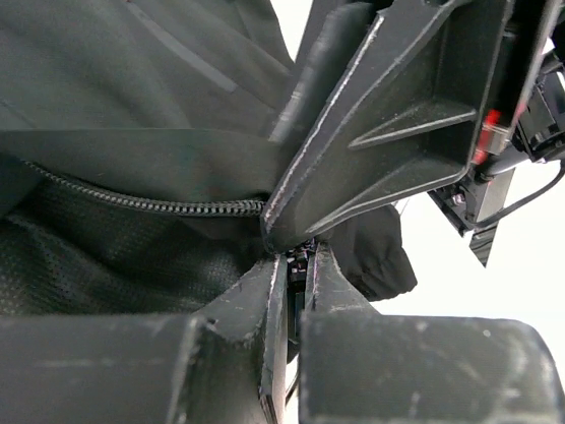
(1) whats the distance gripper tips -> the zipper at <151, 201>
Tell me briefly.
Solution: Straight-line range from the fingertips to the zipper at <151, 201>: 5.6 cm.
